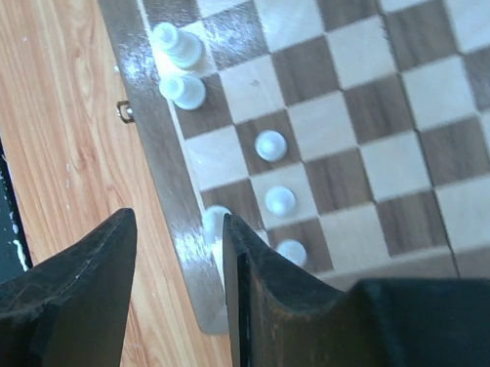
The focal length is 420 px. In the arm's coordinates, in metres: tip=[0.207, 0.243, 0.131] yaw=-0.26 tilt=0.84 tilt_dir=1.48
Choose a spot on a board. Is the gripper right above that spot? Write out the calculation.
Board: pixel (386, 41)
Spot straight below the gripper: (215, 192)
Offset right in the picture ~ 0.089 m
Offset up in the picture ~ 0.079 m
Picture right, in the arm's axes = (cos(yaw), sin(yaw)) = (cos(-0.26), sin(-0.26)) = (0.966, -0.257)
Picture up, in the arm's axes = (-sin(yaw), cos(yaw)) = (0.257, 0.966)
Move = offset right * picture right + offset up * picture up = 0.089 * (0.966, -0.257) + 0.079 * (0.257, 0.966) = (0.106, 0.053) m
Goal = tip + move = (0.207, 0.243) + (0.106, 0.053) = (0.313, 0.296) m
Length of the move = sqrt(0.106**2 + 0.053**2) = 0.119 m
Lined up (within 0.02 m)? 0.119 >= 0.02, so no
